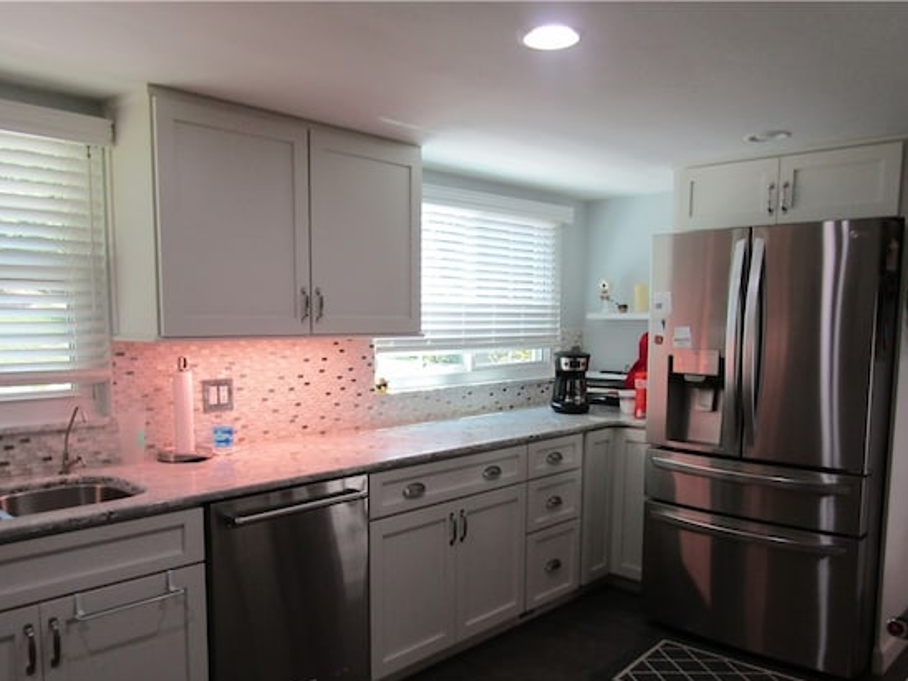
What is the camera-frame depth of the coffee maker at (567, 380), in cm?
396.6
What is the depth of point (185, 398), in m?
2.584
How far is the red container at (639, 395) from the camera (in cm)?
376.0
